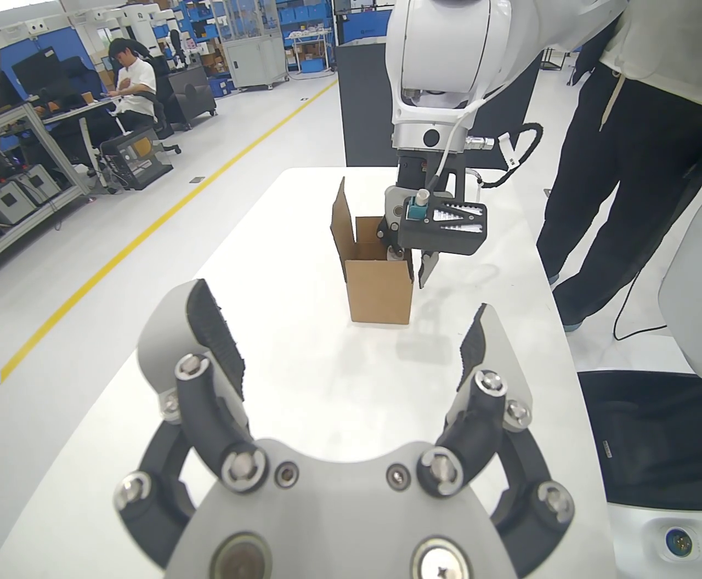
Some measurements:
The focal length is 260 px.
Prompt: How far off is the small brown carton at column 378, row 293 from whoever took this picture? Report lengths in inches. Leave out the unit.
Response: 12.9

Prompt: How far off is the spot at pixel column 78, row 168 from whoever took this picture? Report lengths in inches. Leave out the unit.
Response: 105.5

Prompt: How far off is the spot at pixel column 342, row 368 from whoever took this picture? Report lengths in inches. Leave out the unit.
Response: 13.2

Prompt: How far off is the spot at pixel column 174, row 230 from whoever took this picture? Report lengths in inches. Leave out the unit.
Response: 72.6

